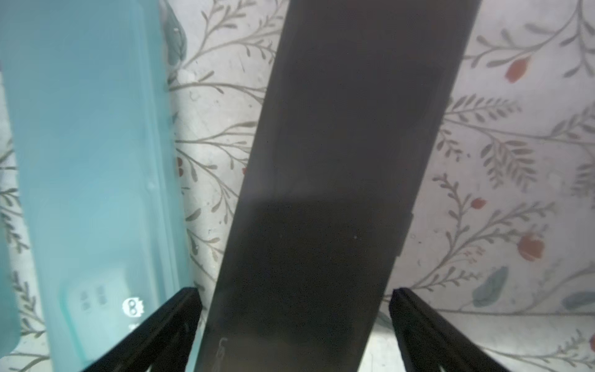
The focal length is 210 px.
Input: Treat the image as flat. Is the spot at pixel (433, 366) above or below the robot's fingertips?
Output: Below
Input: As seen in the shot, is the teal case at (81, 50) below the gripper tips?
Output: Nope
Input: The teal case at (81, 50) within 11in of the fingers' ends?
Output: Yep
